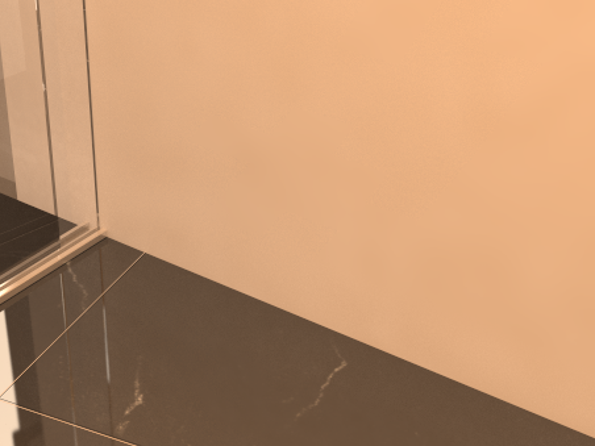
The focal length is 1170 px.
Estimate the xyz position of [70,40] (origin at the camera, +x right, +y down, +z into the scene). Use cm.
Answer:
(-47, -38, 242)

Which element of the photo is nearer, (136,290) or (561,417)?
(561,417)

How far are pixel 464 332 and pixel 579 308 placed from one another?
25 centimetres

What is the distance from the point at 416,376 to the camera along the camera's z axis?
2.30 metres

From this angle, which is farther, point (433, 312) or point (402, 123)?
point (433, 312)

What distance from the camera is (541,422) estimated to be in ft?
7.22

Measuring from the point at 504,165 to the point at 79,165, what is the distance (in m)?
0.99

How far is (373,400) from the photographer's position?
2235mm

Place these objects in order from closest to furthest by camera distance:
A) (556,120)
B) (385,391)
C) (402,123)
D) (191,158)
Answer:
1. (556,120)
2. (402,123)
3. (385,391)
4. (191,158)

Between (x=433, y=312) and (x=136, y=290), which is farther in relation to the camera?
(x=136, y=290)

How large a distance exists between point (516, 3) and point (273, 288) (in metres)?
0.84

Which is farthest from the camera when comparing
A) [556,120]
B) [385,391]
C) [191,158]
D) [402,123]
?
[191,158]

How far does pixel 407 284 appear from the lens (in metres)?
2.27

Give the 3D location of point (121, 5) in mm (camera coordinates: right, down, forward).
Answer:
(-357, -438, 2383)

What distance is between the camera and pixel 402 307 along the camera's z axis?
2297 millimetres

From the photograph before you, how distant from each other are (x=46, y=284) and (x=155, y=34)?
0.60 meters

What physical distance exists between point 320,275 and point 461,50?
60cm

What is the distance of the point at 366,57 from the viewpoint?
211 centimetres

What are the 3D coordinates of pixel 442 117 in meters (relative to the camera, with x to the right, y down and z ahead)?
(0.25, -0.18, 2.07)

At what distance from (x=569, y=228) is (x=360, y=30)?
498 millimetres

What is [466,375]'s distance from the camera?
7.47 feet

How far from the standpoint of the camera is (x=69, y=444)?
209cm

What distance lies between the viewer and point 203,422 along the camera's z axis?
2.15 m
